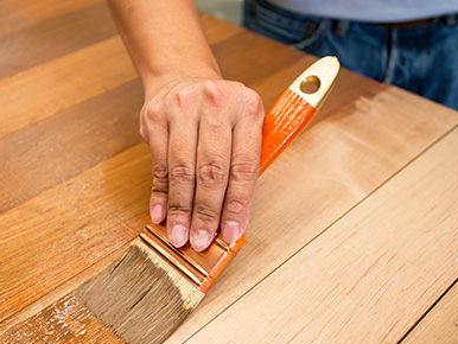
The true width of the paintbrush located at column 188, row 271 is 5.6 cm.
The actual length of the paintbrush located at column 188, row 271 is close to 23.0 cm.
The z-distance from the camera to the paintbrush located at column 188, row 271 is 42.9 cm.
